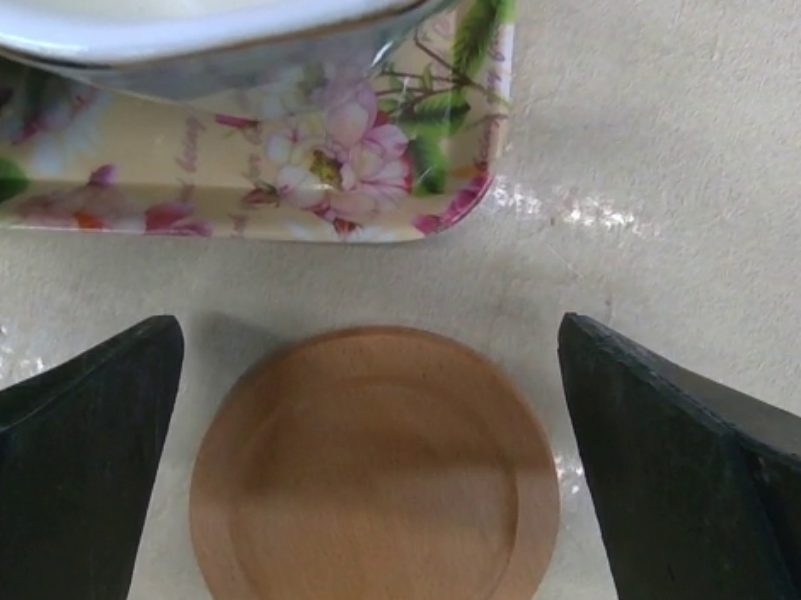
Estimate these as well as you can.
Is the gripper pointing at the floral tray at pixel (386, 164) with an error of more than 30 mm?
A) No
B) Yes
A) No
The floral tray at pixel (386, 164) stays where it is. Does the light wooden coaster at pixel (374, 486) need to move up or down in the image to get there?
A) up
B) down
A) up
